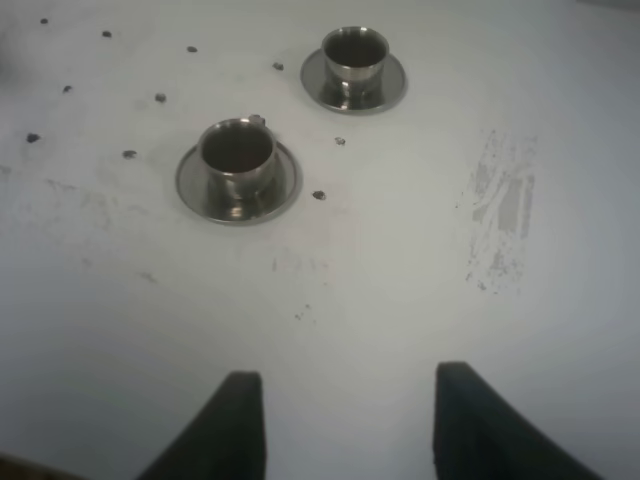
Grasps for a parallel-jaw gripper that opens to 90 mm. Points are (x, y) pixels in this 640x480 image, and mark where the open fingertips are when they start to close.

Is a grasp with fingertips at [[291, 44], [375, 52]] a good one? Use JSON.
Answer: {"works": false, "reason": "slips"}

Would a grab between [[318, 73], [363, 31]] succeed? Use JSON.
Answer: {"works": false, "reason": "finger_hits_object"}

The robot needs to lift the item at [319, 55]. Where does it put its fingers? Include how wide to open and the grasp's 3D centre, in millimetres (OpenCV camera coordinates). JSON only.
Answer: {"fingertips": [[309, 70], [397, 76]], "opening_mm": 79, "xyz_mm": [28, -151, 549]}

